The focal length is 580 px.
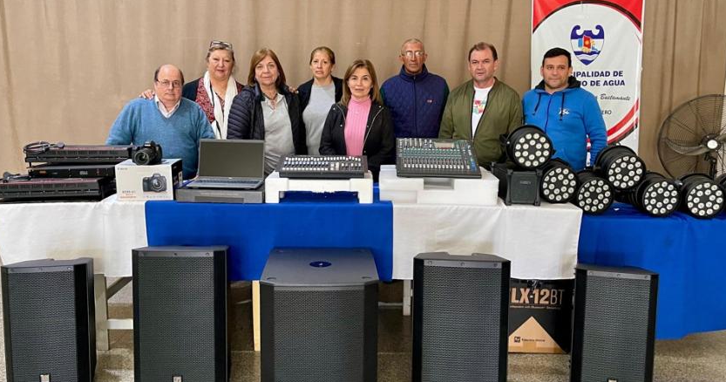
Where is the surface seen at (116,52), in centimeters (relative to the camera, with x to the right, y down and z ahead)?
(-193, -108, 450)

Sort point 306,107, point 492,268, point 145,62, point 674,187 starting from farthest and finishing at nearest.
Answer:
1. point 145,62
2. point 306,107
3. point 674,187
4. point 492,268

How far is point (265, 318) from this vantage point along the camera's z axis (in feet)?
6.81

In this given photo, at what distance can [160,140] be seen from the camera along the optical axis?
3271 mm

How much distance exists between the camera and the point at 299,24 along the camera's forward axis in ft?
14.8

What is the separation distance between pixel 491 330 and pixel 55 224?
1949 millimetres

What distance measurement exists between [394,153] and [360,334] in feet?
5.49

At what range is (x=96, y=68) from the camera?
453 cm

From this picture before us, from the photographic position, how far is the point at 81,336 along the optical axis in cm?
237

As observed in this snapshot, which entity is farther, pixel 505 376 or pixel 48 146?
pixel 48 146

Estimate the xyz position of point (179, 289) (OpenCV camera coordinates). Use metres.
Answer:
(-0.73, 0.39, 2.32)

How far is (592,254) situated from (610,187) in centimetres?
32

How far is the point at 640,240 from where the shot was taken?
8.49 ft

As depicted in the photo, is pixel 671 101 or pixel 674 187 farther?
pixel 671 101

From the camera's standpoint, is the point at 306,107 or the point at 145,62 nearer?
the point at 306,107

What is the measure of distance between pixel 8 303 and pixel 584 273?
233cm

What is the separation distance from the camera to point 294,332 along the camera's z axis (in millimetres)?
2071

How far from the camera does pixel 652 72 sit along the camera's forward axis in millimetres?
4630

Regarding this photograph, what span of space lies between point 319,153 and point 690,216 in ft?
6.74

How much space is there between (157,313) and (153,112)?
137 cm

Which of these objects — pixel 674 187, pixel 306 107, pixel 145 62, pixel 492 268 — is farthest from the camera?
pixel 145 62

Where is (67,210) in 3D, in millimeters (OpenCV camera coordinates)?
(-1323, 88, 2582)

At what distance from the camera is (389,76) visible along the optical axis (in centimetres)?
461
